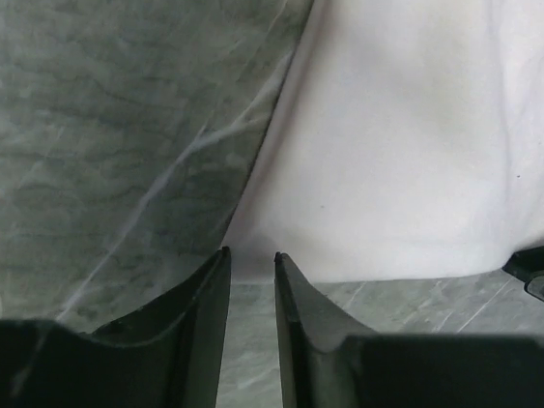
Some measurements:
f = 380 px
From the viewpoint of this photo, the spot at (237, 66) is 11.9cm away.
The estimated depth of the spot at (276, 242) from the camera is 15.7cm.
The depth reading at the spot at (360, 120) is 14.2cm.
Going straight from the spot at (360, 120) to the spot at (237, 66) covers 5.1cm.
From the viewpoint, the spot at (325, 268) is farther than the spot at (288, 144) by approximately 3.7cm.
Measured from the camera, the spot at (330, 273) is 17.9cm away.
